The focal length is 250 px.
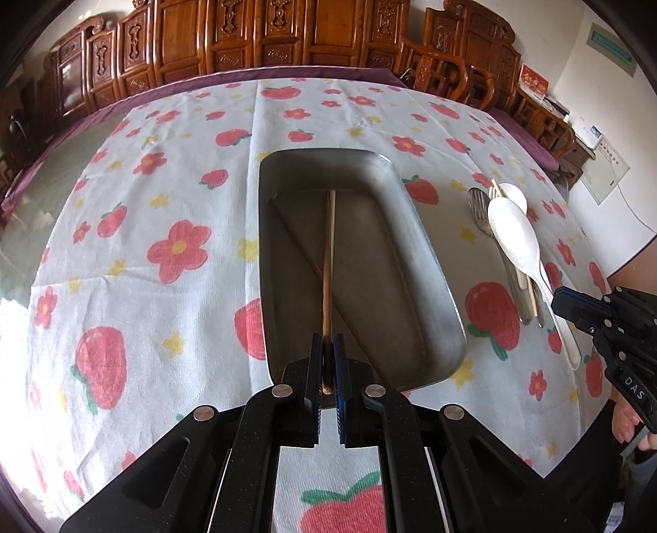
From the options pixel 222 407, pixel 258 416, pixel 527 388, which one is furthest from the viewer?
pixel 527 388

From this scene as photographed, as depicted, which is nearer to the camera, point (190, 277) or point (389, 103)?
point (190, 277)

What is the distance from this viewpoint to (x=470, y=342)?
0.198 meters

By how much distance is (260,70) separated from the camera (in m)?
0.750

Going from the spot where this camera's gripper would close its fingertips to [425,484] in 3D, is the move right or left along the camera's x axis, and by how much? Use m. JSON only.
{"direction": "right", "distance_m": 0.023}

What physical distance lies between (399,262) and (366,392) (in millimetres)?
166

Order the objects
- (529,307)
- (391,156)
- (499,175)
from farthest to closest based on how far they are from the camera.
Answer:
(499,175) > (391,156) > (529,307)

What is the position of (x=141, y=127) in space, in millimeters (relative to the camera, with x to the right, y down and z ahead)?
(-358, -291, 319)

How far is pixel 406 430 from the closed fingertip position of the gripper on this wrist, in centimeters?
7.4

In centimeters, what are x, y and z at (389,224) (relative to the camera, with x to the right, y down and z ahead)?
(6.1, -5.4, 24.0)

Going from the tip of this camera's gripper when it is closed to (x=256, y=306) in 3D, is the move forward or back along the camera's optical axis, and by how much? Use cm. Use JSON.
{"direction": "forward", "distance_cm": 6.2}

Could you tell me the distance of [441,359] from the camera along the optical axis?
0.167 meters

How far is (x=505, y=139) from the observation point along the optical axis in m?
0.464

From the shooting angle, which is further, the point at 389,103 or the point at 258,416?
the point at 389,103

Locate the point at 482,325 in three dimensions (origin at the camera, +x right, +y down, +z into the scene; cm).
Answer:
(14.9, 4.5, 20.8)

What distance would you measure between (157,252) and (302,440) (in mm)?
222

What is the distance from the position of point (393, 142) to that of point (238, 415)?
0.386 m

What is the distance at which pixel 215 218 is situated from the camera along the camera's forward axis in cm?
22.9

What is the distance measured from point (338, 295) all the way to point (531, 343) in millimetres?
221

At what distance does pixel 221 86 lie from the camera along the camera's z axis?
409mm

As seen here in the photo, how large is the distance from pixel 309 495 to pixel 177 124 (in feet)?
1.722

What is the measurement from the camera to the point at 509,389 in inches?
7.02

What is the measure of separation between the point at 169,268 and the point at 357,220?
0.187 metres

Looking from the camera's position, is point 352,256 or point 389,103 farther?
point 389,103

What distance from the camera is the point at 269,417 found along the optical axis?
68 mm

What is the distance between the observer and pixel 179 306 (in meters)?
0.184

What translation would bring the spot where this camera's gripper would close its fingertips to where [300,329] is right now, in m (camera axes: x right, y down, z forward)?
(-0.021, 0.004, 0.058)
